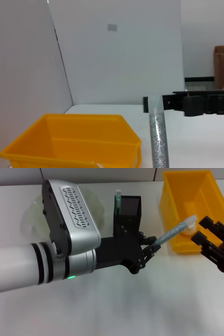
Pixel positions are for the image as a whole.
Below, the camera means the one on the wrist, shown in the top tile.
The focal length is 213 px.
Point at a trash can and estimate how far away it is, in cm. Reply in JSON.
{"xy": [70, 140], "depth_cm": 47.3}
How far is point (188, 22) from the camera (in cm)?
240.7
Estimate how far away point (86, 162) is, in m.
0.313
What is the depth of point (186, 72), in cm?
263.9
